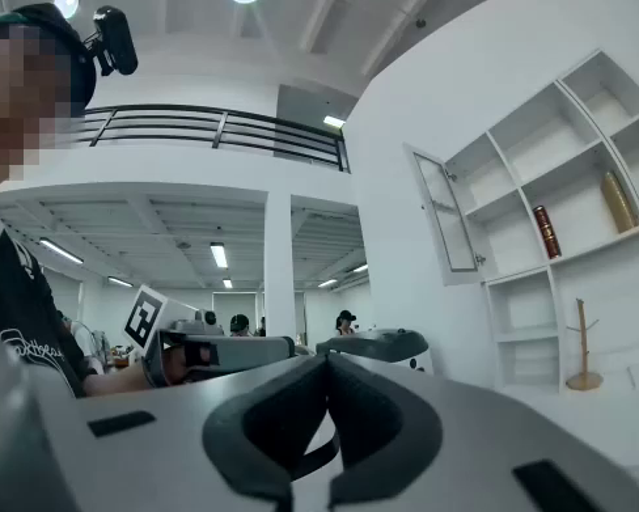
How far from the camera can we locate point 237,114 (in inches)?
83.34

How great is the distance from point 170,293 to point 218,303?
4.492ft

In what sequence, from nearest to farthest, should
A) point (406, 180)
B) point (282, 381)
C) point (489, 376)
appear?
1. point (282, 381)
2. point (489, 376)
3. point (406, 180)

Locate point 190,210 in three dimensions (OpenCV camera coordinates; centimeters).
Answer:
(-166.3, -59.3, 228.1)

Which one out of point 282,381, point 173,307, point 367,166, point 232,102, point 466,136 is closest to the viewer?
point 282,381

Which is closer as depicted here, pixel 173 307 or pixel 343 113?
pixel 173 307

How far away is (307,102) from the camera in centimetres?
310.0

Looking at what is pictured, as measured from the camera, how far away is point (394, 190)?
1558 millimetres

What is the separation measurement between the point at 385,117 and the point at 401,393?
2.203m

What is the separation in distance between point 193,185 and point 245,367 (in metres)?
1.835

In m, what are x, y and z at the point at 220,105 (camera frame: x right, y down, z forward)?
(-1.439, -2.170, 2.301)

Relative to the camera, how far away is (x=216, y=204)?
7.448 ft

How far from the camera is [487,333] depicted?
31.92 inches

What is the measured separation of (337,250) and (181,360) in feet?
12.771

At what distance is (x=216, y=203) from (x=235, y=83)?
88.16 inches

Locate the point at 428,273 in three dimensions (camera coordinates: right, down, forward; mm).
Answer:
(736, 114, 1223)

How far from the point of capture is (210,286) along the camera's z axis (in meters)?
5.016

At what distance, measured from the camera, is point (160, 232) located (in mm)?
2390

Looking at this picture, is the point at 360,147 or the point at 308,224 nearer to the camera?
the point at 360,147

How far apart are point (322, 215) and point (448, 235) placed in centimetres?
213.0

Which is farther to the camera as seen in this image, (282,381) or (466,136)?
(466,136)

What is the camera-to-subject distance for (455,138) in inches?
39.80

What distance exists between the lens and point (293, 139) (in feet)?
7.950
